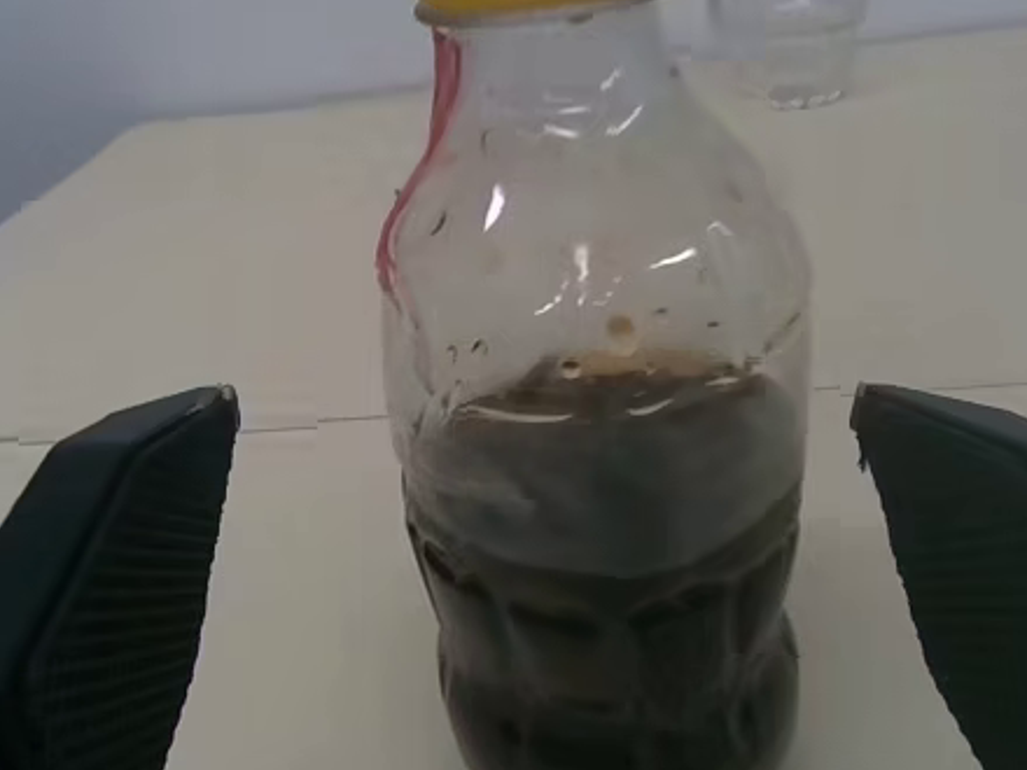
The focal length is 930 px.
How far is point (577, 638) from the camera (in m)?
0.14
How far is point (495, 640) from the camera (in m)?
0.14
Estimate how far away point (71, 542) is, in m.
0.07
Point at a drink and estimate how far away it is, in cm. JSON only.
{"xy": [603, 544], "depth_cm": 12.7}
